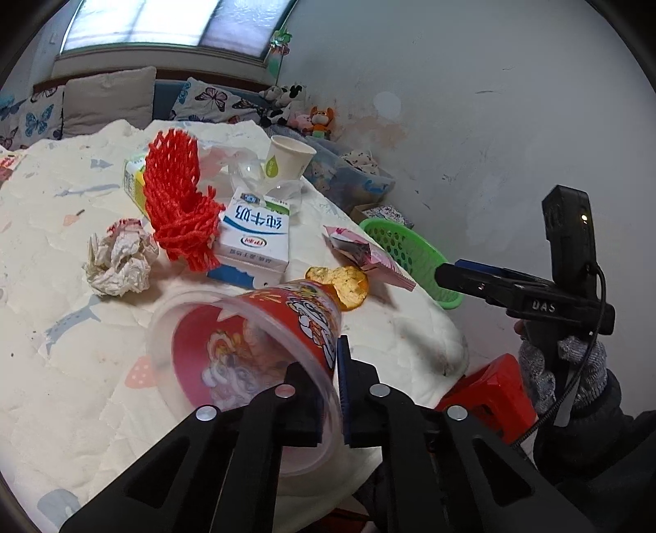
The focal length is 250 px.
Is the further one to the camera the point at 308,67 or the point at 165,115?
the point at 308,67

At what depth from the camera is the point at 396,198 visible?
3.904 ft

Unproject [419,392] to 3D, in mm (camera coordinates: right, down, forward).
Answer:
(86, 107, 210)

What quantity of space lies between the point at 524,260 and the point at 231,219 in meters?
1.084

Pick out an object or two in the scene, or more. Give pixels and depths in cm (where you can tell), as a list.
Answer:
- red noodle cup (263, 328)
- red stool (488, 390): 62.3 cm

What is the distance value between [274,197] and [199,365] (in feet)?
0.710

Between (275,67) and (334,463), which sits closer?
(334,463)

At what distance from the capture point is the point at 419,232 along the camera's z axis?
114.0cm

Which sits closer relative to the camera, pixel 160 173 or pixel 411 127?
pixel 160 173

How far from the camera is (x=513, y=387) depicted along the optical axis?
0.615 metres

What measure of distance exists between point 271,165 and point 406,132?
3.430 ft

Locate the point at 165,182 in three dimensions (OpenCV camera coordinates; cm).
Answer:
(-11.8, -7.1, 14.7)

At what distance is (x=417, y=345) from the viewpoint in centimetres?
25.9

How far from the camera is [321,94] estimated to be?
136.2 cm

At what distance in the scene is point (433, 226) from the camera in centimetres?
108.4

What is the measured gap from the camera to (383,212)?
3.785 ft

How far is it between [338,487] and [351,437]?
0.106m

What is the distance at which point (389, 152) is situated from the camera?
1160 millimetres
